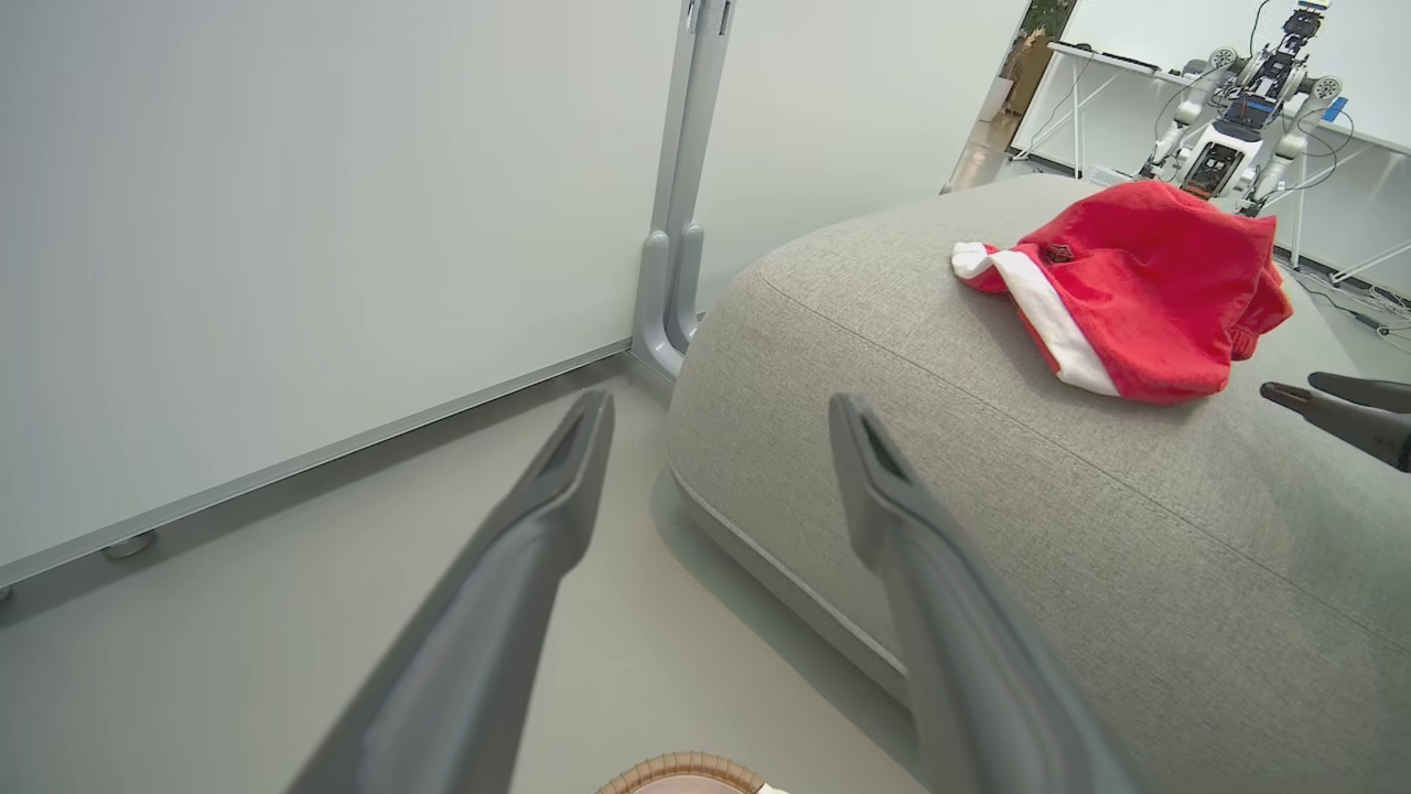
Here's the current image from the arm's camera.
1. Grasp planning: width of the red fabric located at x=1169, y=279? No need to be exact. Tell me briefly.
Approximately 12 centimeters.
